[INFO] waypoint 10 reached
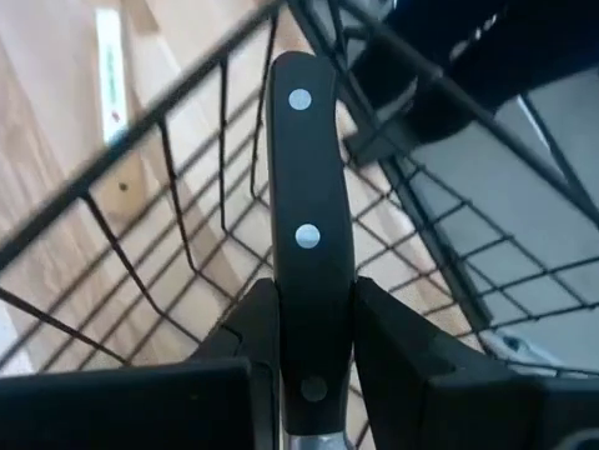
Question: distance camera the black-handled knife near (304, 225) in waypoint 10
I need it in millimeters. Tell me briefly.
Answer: It's roughly 101 millimeters from the lens.

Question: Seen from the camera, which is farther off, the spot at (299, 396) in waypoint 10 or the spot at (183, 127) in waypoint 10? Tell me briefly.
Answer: The spot at (183, 127) in waypoint 10 lies farther out.

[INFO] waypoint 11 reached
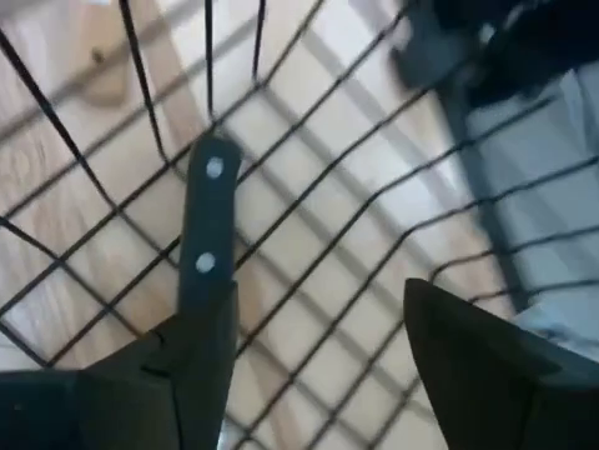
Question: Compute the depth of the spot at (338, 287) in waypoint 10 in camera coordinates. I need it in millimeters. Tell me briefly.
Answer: The depth is 97 millimeters.

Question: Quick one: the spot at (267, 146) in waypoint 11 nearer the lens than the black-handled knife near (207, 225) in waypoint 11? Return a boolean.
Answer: False

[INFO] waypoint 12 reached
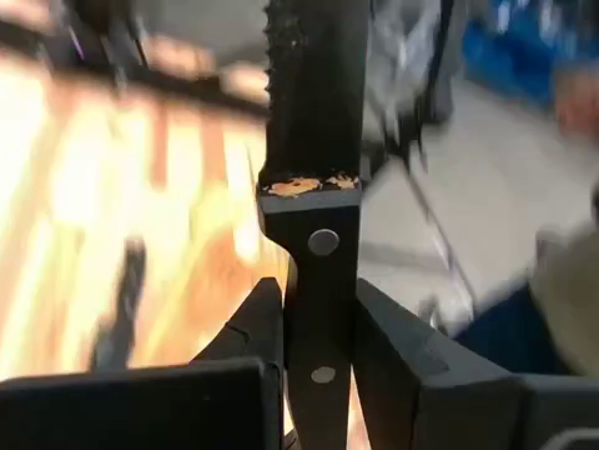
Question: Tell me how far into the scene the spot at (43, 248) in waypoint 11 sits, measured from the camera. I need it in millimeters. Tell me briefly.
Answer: Close to 152 millimeters.

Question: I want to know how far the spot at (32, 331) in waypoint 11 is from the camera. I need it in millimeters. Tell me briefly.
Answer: About 147 millimeters from the camera.

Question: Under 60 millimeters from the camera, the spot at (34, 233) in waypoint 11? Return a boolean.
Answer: False

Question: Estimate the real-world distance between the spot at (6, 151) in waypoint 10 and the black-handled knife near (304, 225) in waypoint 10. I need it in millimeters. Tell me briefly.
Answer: Just about 195 millimeters.

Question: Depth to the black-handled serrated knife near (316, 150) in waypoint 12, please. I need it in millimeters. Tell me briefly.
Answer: It's 80 millimeters away.

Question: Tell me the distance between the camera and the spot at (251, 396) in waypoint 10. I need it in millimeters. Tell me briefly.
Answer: Around 36 millimeters.

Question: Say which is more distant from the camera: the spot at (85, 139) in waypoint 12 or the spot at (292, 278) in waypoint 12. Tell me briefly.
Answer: The spot at (85, 139) in waypoint 12 is further away.

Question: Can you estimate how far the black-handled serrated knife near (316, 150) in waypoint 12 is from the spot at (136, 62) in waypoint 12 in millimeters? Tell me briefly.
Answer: About 674 millimeters.

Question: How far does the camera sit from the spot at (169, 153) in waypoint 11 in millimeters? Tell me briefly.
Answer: 174 millimeters.

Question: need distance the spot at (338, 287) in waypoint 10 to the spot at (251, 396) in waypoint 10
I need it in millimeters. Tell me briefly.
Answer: Straight line: 63 millimeters.

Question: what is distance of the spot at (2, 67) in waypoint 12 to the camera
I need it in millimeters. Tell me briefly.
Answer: Depth: 550 millimeters.

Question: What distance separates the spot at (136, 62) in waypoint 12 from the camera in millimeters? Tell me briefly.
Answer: The depth is 646 millimeters.

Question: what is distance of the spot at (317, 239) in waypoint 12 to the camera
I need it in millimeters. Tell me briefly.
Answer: 84 millimeters or so.

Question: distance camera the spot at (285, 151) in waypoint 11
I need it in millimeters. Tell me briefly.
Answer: It's 193 millimeters away.

